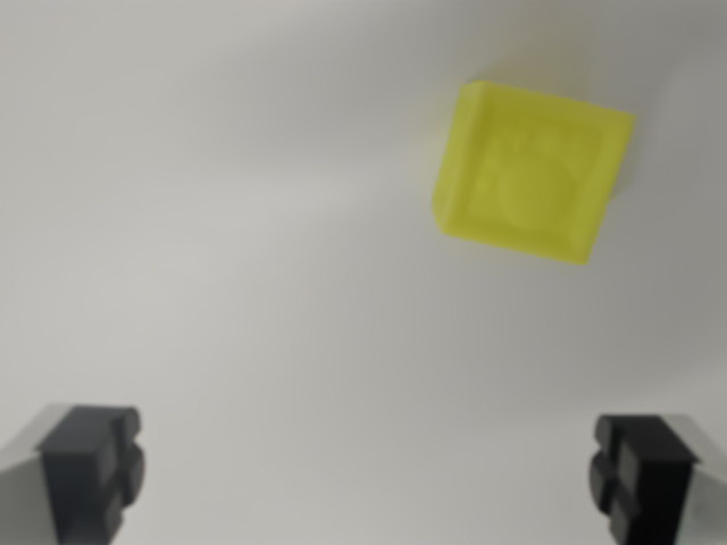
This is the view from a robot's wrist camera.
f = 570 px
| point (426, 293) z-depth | 26.7 centimetres |
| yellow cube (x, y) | (533, 173) |
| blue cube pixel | No blue cube in view |
